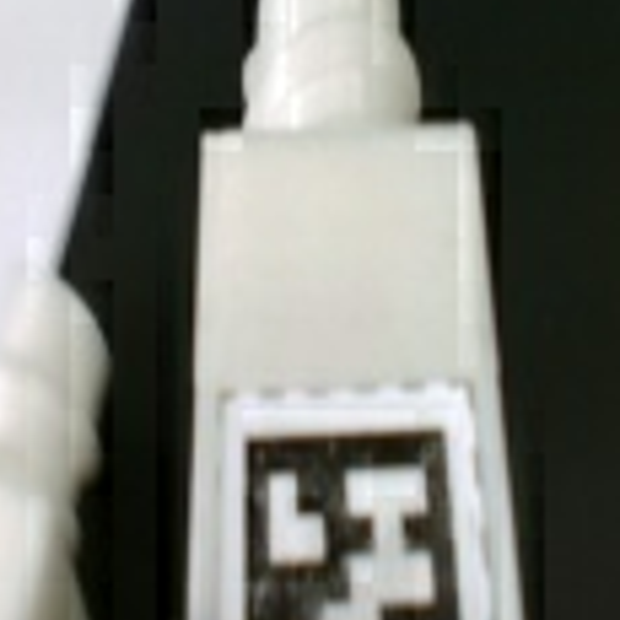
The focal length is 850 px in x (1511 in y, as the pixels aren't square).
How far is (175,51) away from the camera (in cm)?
20.4

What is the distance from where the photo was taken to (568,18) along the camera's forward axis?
0.208 m

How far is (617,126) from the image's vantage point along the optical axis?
197 millimetres

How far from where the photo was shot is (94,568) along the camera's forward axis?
6.30 inches

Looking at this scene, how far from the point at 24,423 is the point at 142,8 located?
8.7cm

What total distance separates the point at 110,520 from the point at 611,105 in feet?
0.408

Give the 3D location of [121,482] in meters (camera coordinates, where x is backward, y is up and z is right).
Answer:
(-0.166, -0.019, -0.037)

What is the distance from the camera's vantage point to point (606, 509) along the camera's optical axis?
0.540 ft

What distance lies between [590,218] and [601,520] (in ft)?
0.137

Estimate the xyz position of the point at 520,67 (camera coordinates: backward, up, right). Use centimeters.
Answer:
(-20.3, 3.3, 5.0)

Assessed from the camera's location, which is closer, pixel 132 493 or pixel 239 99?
pixel 132 493

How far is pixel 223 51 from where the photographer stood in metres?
0.204

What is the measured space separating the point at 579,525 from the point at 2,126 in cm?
13.5

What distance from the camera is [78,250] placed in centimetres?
18.5

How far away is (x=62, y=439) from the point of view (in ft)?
0.477

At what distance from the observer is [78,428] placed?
0.149 metres

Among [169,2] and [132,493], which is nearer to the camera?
[132,493]

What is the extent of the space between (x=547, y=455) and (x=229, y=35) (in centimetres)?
9.4

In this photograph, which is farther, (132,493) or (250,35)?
(250,35)

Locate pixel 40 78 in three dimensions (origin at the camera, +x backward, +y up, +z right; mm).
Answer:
(-201, 31, -64)

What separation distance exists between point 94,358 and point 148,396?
0.019 meters
